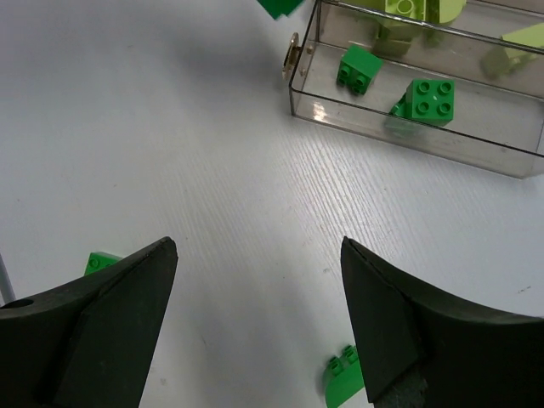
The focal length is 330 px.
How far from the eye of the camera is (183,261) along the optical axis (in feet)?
1.03

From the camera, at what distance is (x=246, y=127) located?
1.057ft

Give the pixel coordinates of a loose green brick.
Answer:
(101, 263)

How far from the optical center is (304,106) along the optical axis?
285 mm

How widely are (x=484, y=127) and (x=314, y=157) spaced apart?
158 millimetres

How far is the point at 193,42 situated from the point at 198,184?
0.14 m

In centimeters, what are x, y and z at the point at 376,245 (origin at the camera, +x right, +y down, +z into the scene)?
(9.5, 3.3, 30.1)

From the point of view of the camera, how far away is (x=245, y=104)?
32.4 centimetres

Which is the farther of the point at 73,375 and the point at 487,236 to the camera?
the point at 487,236

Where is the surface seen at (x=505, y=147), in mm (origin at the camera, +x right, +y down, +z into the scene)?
(172, -45, 243)

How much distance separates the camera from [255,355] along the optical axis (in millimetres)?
300

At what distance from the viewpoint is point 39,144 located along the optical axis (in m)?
0.34

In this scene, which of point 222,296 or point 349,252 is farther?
point 222,296

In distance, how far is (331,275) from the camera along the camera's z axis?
0.30 metres

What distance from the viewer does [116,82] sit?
33.8 centimetres

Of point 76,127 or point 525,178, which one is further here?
point 76,127

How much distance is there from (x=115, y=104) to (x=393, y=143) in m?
0.28

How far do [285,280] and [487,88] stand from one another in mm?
259
